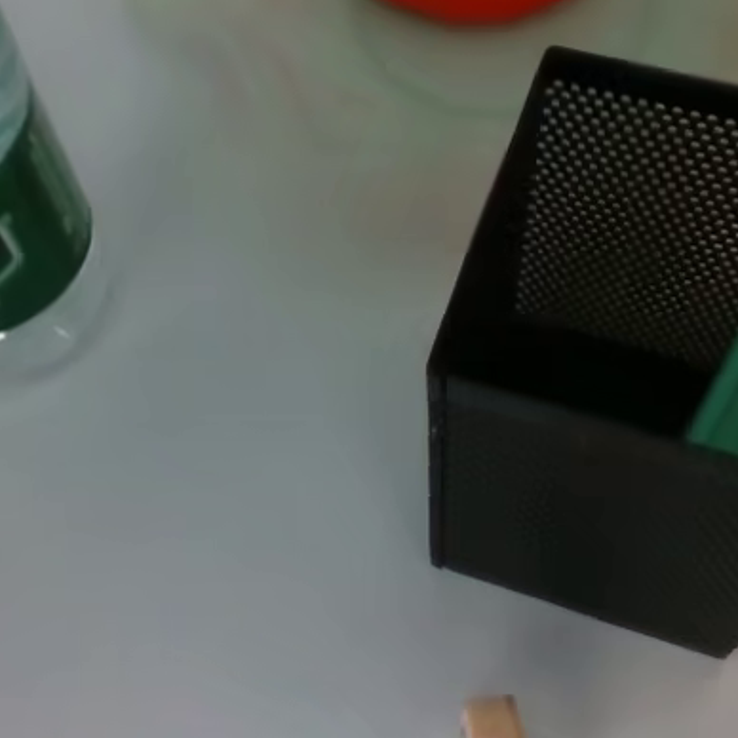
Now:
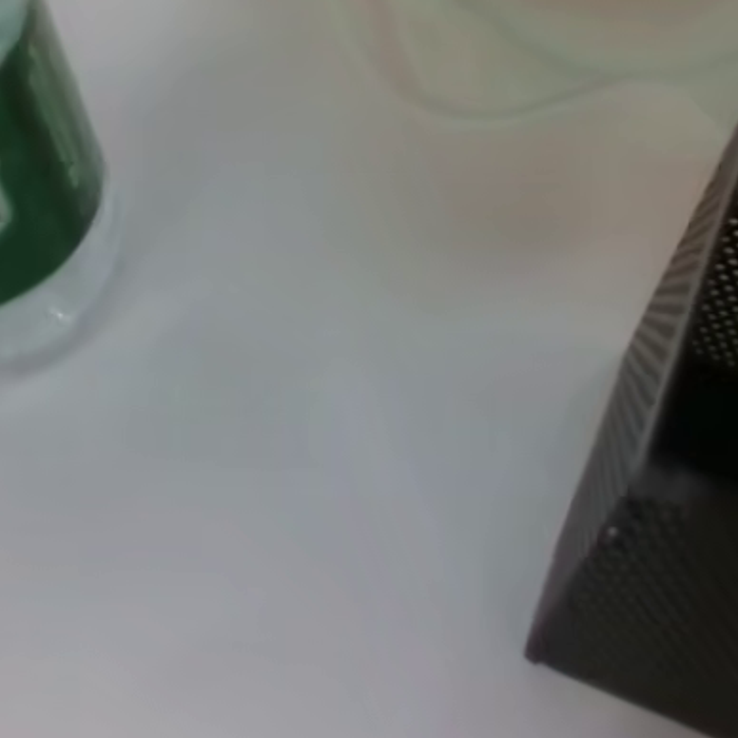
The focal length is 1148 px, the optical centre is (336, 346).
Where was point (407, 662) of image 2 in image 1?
[345, 579]
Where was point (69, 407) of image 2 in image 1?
[76, 406]
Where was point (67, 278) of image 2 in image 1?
[68, 304]
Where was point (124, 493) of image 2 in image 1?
[122, 468]
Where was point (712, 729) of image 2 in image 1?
[574, 608]
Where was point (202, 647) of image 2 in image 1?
[187, 578]
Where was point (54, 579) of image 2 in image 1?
[71, 535]
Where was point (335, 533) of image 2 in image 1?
[287, 486]
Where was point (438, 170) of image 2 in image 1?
[358, 202]
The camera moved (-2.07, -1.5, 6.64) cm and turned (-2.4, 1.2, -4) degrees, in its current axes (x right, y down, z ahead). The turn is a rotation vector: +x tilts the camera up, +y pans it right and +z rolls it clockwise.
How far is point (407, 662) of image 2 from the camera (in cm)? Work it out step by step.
In image 1: (345, 579)
Lens distortion: small
Corrected for the turn = (345, 579) rotated by (2.4, -1.2, 4) degrees = (307, 529)
Disparity in y = 529 − 662 = -133 px
Pixels from centre = 529 − 346 = 183 px
Depth = (focal length × move down − pixels from centre × move ahead) / disparity = (1148 × (-1.5) − 183 × 6.64) / (-133) = (-1722 − 1215.12) / (-133) = -2937.12 / (-133) = 22.1 cm
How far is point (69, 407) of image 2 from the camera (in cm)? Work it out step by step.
In image 1: (76, 406)
Lens distortion: small
Corrected for the turn = (76, 406) rotated by (2.4, -1.2, 4) degrees = (49, 339)
Disparity in y = 339 − 407 = -68 px
Pixels from centre = 339 − 346 = -7 px
Depth = (focal length × move down − pixels from centre × move ahead) / disparity = (1148 × (-1.5) − (-7) × 6.64) / (-68) = (-1722 − (-46.48)) / (-68) = -1675.52 / (-68) = 24.6 cm
